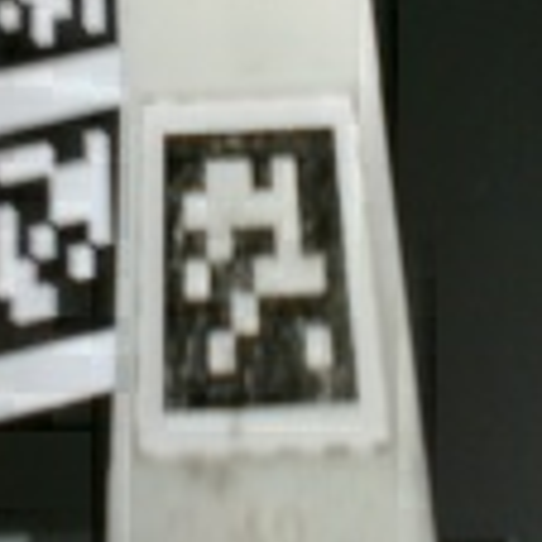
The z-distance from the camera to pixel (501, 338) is 219 mm.
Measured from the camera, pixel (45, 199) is 232 mm away.
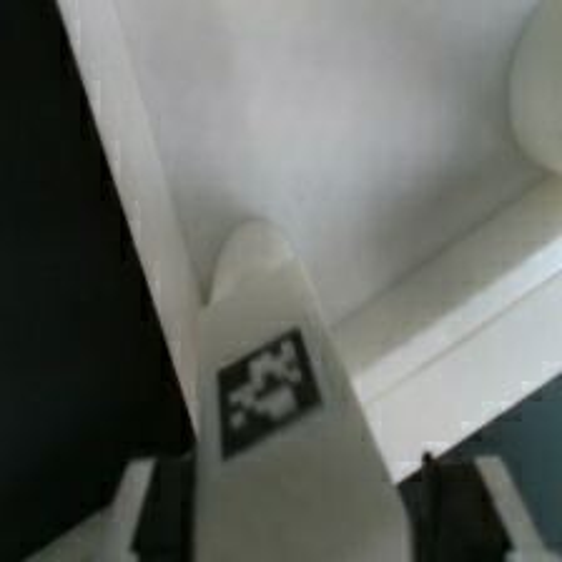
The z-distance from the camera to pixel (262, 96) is 137 mm.
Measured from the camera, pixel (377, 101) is 141 mm away.
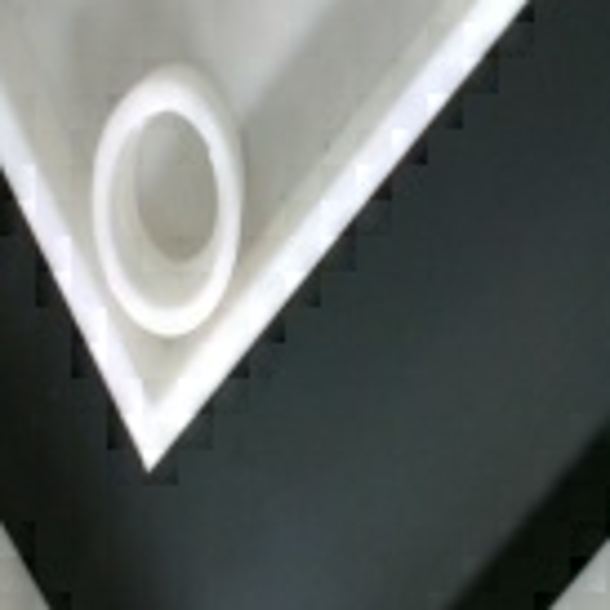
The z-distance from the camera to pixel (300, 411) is 193 mm.
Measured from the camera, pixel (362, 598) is 203 mm away.
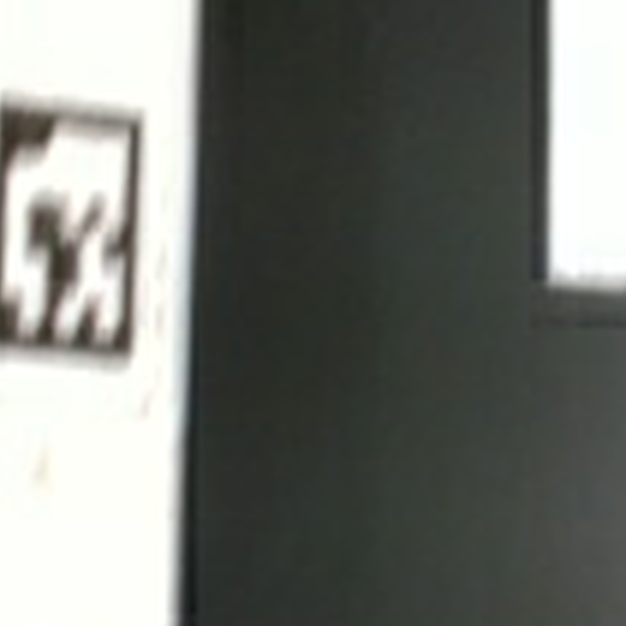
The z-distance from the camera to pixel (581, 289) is 165 mm.
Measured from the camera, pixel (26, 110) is 128 mm away.
